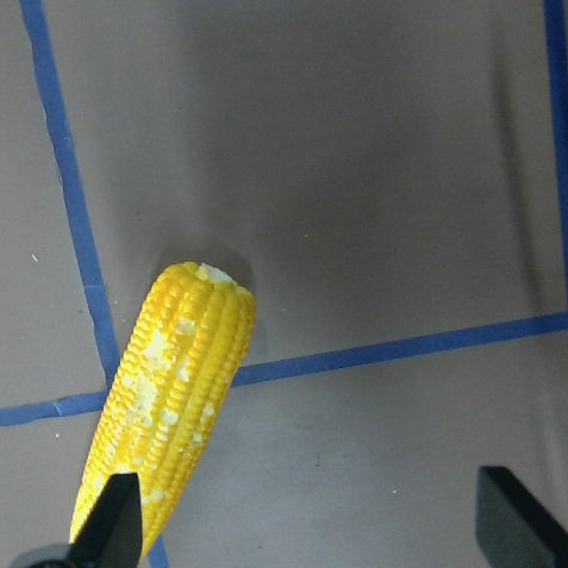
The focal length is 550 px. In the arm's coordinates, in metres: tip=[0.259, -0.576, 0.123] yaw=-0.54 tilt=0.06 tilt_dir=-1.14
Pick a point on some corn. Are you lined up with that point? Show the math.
Corn: pixel (185, 353)
Spot straight below the gripper: (274, 359)
Offset right in the picture ≈ -0.040 m
Offset up in the picture ≈ 0.018 m
Picture right, in the arm's axes = (cos(yaw), sin(yaw)) = (cos(-0.54), sin(-0.54)) = (0.858, -0.514)
Picture up, in the arm's axes = (-sin(yaw), cos(yaw)) = (0.514, 0.858)
Move = offset right × picture right + offset up × picture up = -0.040 × (0.858, -0.514) + 0.018 × (0.514, 0.858) = (-0.025, 0.036) m
Goal = tip + move = (0.259, -0.576) + (-0.025, 0.036) = (0.234, -0.540) m
Length of the move = √((-0.025)² + 0.036²) = 0.044 m
Lined up (within 0.02 m)? 0.044 ≥ 0.02, so no
